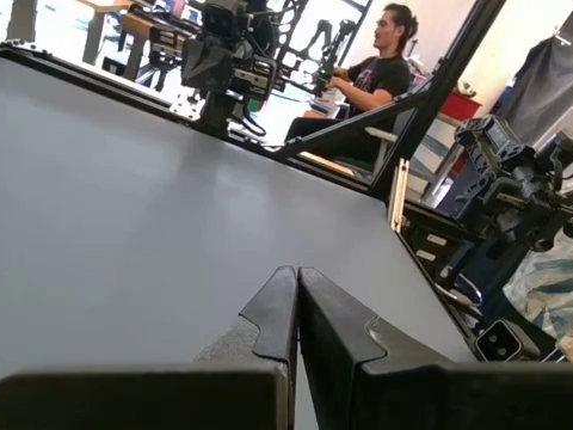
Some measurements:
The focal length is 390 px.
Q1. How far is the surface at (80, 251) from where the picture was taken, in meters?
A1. Somewhere near 0.328 m.

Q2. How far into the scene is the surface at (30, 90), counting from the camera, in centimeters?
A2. Around 57.0 cm.

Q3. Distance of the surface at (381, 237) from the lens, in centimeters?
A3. Roughly 67.7 cm from the viewpoint.

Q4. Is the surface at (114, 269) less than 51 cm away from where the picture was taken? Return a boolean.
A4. True

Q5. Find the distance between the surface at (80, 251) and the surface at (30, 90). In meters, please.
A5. Roughly 0.395 m in a straight line.

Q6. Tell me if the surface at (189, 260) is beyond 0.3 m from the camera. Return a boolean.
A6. True

